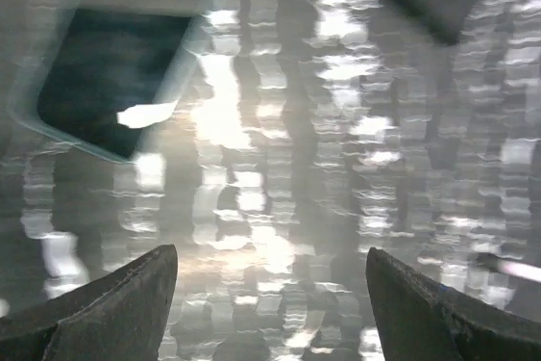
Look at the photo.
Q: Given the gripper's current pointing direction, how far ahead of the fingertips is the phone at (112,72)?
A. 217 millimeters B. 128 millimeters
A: B
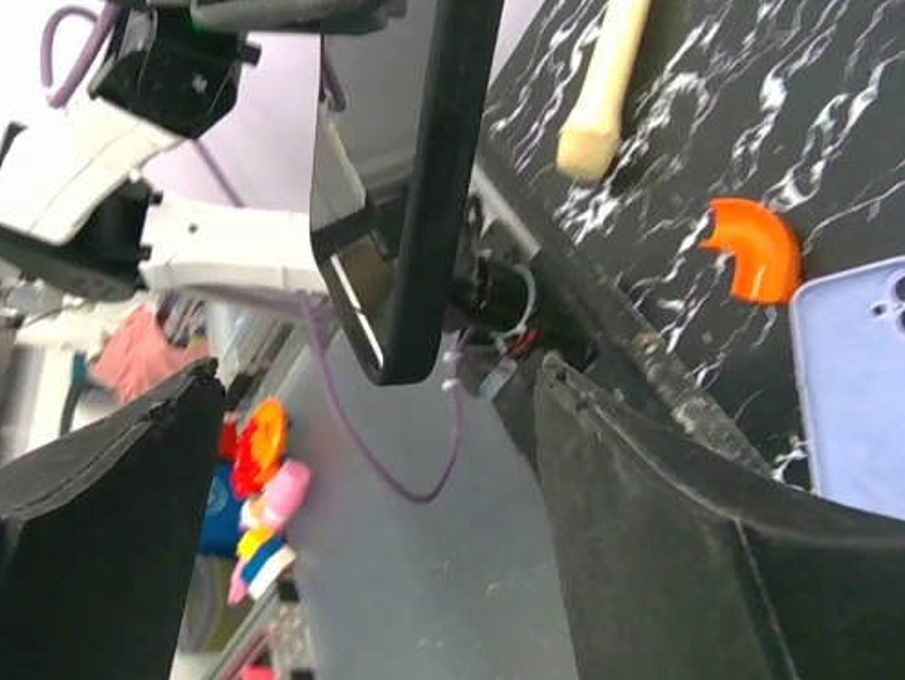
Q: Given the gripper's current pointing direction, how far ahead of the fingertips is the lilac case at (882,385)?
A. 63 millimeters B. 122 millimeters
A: B
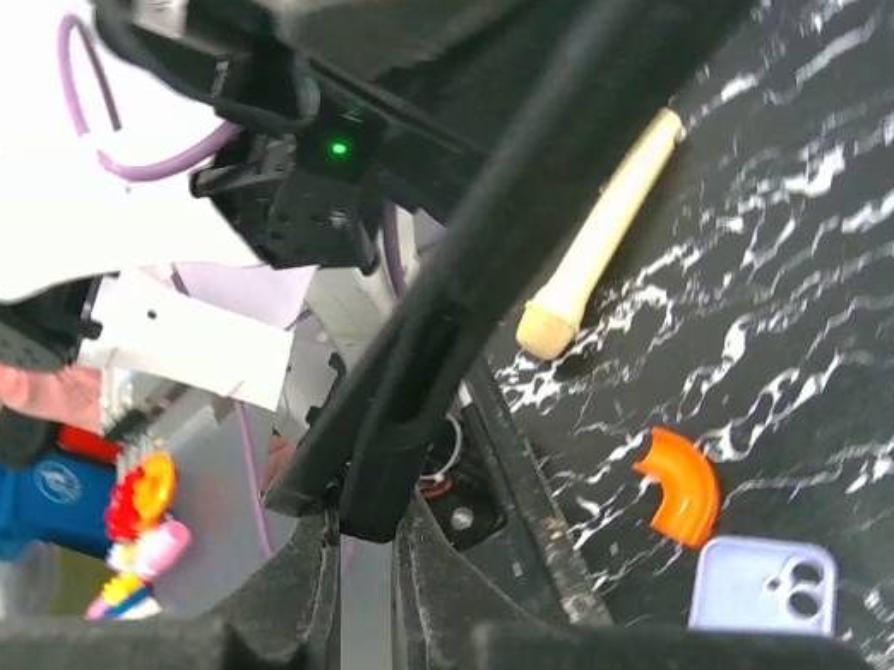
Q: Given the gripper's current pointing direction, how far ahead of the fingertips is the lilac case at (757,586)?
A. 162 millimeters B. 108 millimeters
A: B
